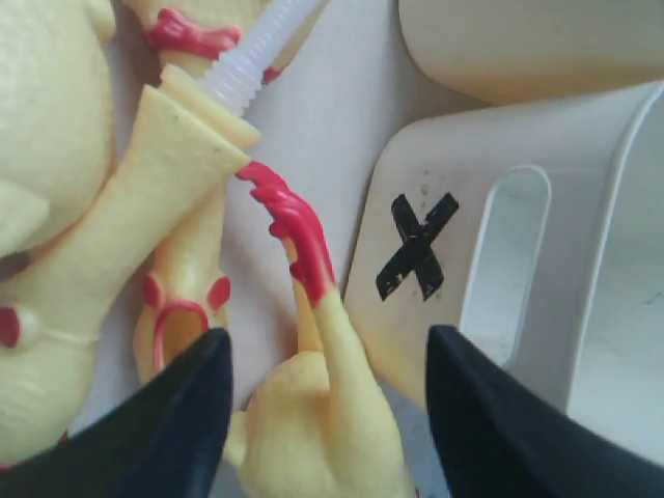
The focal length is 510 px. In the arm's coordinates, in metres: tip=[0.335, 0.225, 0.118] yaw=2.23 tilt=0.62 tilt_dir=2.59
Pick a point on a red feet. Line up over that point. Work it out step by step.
Red feet: at (296, 223)
Spot straight below the gripper: (190, 278)
Offset right in the image ≈ 0.024 m
Offset up in the image ≈ 0.024 m
Image right, in the arm's axes = (cos(yaw), sin(yaw)) = (cos(2.23), sin(2.23)) = (-0.612, 0.790)
Image up, in the arm's axes = (-sin(yaw), cos(yaw)) = (-0.790, -0.612)
Move = offset right × image right + offset up × image up = 0.024 × (-0.612, 0.790) + 0.024 × (-0.790, -0.612) = (-0.034, 0.004) m
Goal = tip + move = (0.335, 0.225) + (-0.034, 0.004) = (0.301, 0.229) m
Distance to move = √((-0.034)² + 0.004²) = 0.034 m
Lined up to begin with (within 0.02 m)? 0.034 ≥ 0.02, so no
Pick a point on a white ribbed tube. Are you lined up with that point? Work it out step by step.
White ribbed tube: at (233, 80)
Spot straight below the gripper: (190, 278)
Offset right in the image ≈ 0.007 m
Offset up in the image ≈ 0.071 m
Image right, in the arm's axes = (cos(yaw), sin(yaw)) = (cos(2.23), sin(2.23)) = (-0.612, 0.790)
Image up, in the arm's axes = (-sin(yaw), cos(yaw)) = (-0.790, -0.612)
Move = offset right × image right + offset up × image up = 0.007 × (-0.612, 0.790) + 0.071 × (-0.790, -0.612) = (-0.060, -0.038) m
Goal = tip + move = (0.335, 0.225) + (-0.060, -0.038) = (0.275, 0.187) m
Distance to move = √((-0.060)² + (-0.038)²) = 0.071 m
Lined up (within 0.02 m)? 0.071 ≥ 0.02, so no
